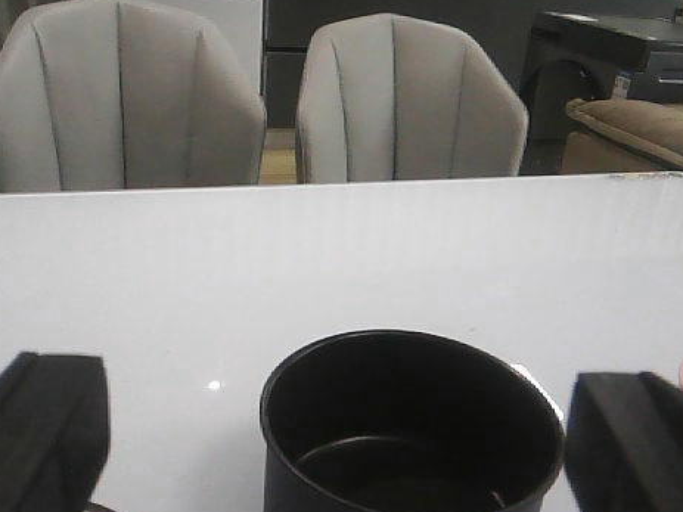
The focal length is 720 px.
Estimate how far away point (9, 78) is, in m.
1.202
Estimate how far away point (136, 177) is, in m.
1.375
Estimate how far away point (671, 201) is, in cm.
102.3
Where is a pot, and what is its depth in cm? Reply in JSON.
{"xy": [413, 459], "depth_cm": 48.7}
